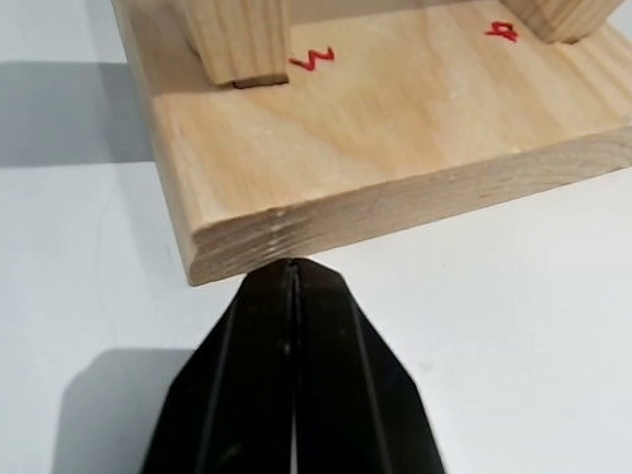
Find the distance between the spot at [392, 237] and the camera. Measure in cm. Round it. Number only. 11
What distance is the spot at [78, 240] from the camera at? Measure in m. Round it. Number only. 0.09
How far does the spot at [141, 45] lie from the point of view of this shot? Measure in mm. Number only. 93
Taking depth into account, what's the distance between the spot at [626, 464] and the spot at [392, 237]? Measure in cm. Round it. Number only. 7
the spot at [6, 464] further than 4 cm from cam yes
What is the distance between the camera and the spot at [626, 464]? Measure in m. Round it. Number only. 0.09
